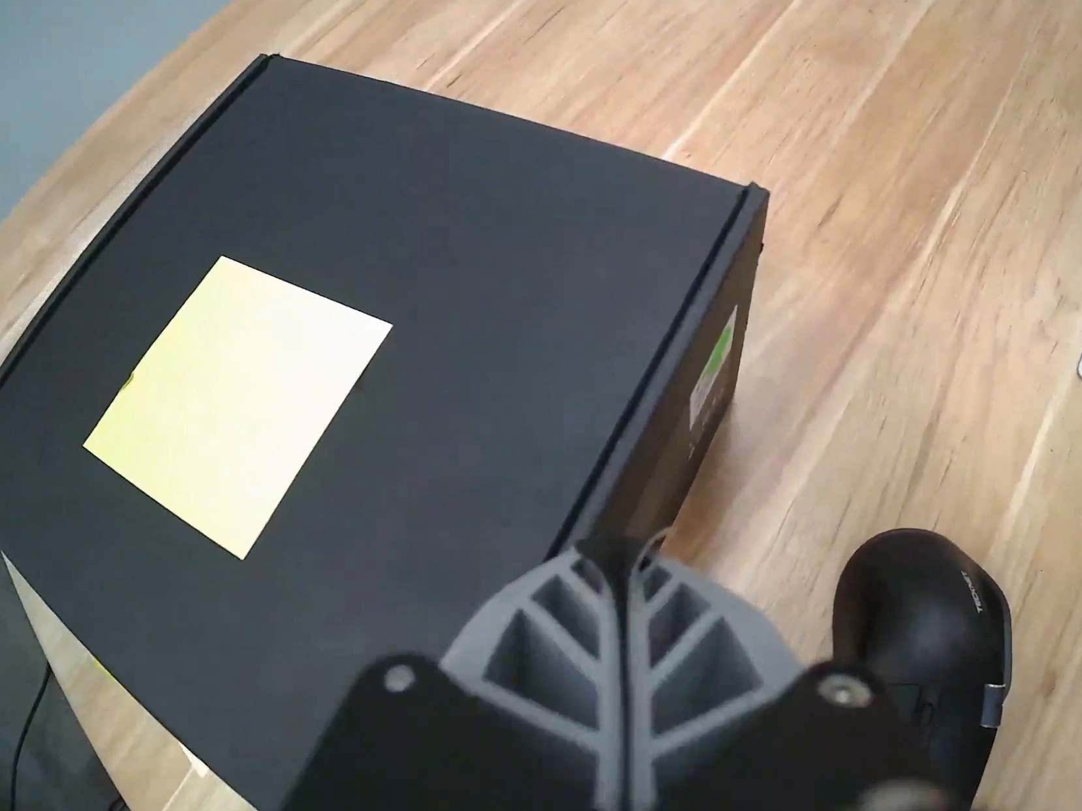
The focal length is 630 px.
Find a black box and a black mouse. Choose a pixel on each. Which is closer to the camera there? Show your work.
Black box: at (559, 282), depth ≈ 18.4 cm
Black mouse: at (919, 611), depth ≈ 23.9 cm
Depths: 18.4 < 23.9
Closer to the camera: black box
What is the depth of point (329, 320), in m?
0.187
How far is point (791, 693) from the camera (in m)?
0.073
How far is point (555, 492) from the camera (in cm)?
15.7
